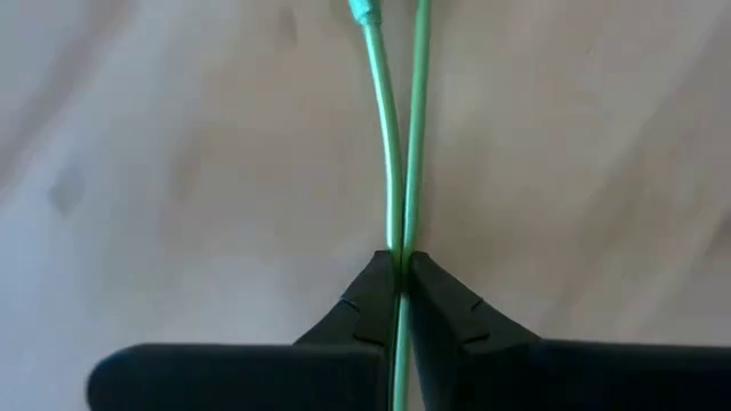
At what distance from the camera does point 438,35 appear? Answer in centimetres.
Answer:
approx. 9.1 cm
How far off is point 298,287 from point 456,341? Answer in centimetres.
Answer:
approx. 5.2 cm
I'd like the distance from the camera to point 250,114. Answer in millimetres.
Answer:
approx. 91 mm
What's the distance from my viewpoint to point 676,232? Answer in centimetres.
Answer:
approx. 11.0 cm
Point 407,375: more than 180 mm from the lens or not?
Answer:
nope
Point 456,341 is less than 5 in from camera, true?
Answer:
yep
